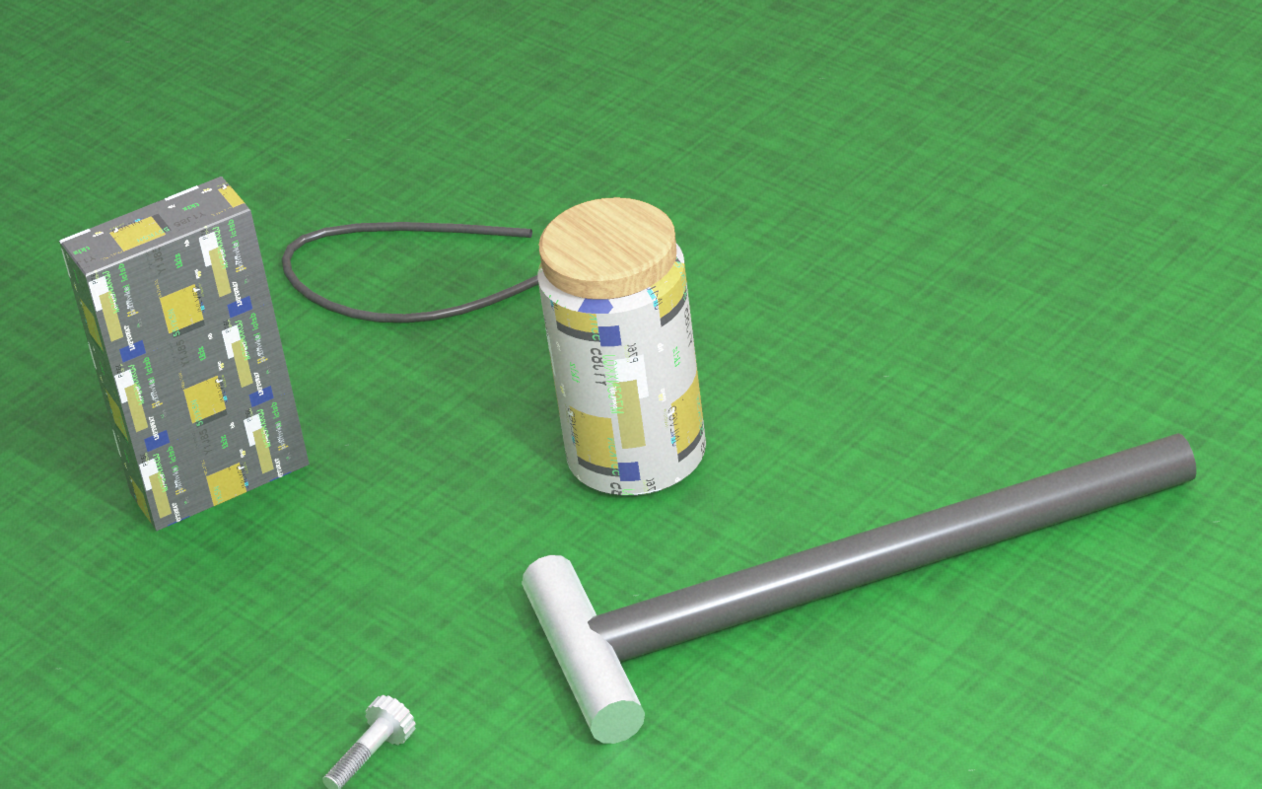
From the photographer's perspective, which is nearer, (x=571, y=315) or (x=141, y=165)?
(x=571, y=315)

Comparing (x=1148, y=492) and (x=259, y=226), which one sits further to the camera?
(x=259, y=226)

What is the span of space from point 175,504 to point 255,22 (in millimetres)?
486

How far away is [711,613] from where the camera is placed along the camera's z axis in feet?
4.792

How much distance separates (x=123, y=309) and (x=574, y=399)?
0.229 metres

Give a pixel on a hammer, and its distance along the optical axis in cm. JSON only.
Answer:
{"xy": [817, 573], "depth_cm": 147.1}

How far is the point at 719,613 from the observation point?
57.55 inches

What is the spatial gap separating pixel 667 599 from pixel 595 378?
0.121m

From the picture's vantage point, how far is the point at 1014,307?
1.649 meters

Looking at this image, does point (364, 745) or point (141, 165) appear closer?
point (364, 745)

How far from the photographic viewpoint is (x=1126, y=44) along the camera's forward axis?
183.3cm

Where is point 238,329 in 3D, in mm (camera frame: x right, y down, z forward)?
(-200, -33, 1538)

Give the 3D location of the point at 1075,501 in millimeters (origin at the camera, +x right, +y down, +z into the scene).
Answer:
(220, 53, 1496)

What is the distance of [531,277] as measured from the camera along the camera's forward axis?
1.707 m

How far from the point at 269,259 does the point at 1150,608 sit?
0.577m

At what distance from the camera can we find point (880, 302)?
166.4 cm

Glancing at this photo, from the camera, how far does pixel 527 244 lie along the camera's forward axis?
1.741m

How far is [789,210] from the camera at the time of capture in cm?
173.9
